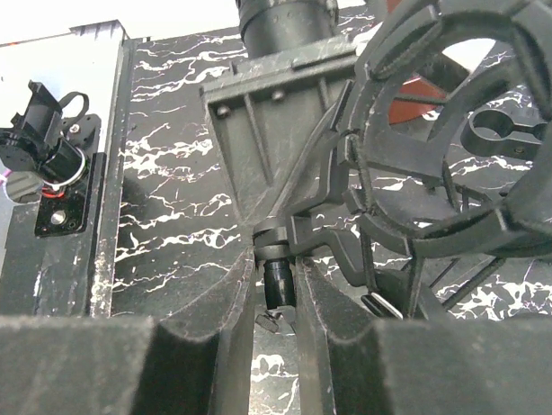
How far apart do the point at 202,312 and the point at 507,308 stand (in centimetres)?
39.7

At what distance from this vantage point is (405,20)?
8.8cm

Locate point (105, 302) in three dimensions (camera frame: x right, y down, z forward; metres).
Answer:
(-0.210, 0.116, 0.432)

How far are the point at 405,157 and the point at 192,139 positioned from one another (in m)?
0.44

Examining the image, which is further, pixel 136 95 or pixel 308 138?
pixel 136 95

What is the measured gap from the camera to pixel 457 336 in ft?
0.11

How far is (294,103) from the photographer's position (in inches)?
7.15

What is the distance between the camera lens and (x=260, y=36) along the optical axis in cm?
20.5

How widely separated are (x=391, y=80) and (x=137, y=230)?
427 mm

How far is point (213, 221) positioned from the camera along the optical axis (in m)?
0.45

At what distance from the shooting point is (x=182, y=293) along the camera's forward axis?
0.42 meters

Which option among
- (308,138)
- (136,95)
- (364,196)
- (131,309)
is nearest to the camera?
(364,196)

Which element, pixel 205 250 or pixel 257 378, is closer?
pixel 257 378

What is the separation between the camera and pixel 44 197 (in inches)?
19.51

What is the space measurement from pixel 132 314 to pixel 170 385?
42.1 cm

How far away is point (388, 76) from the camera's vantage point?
0.10 m

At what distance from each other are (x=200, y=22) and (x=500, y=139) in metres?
0.56

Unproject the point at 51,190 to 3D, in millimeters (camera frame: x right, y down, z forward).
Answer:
(-315, -24, 495)

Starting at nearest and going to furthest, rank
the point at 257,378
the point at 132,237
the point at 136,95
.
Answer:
the point at 257,378, the point at 132,237, the point at 136,95

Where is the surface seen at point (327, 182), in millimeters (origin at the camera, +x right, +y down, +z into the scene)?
(17, -8, 114)

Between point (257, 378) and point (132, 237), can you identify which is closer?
point (257, 378)

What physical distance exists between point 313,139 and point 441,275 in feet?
0.94

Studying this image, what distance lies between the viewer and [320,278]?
0.11 metres
